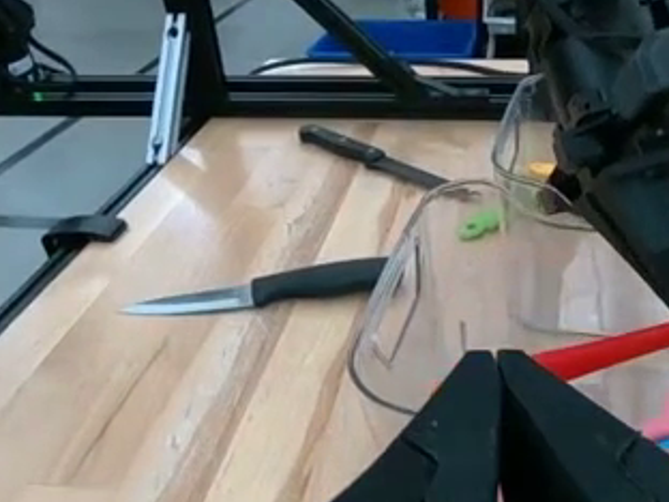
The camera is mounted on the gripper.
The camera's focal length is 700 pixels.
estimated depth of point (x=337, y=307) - 18 in
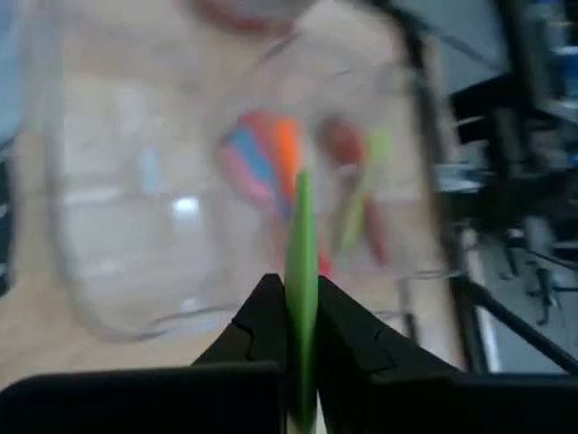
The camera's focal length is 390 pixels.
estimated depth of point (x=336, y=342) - 3 in
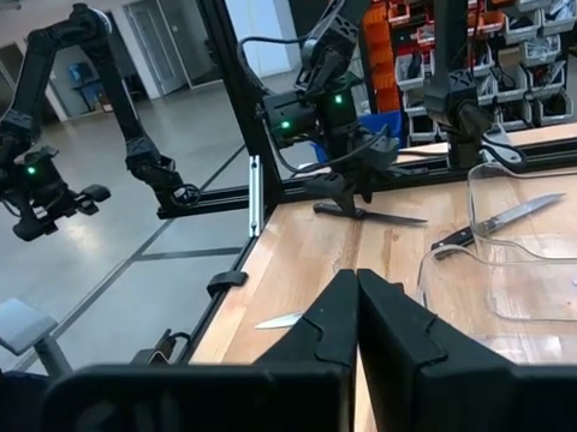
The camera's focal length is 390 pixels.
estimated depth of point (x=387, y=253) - 21 in
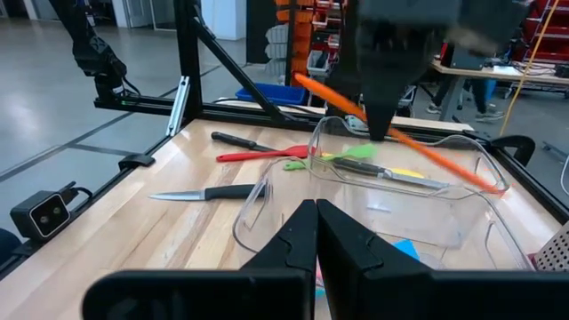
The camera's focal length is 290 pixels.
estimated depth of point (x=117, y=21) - 199 in
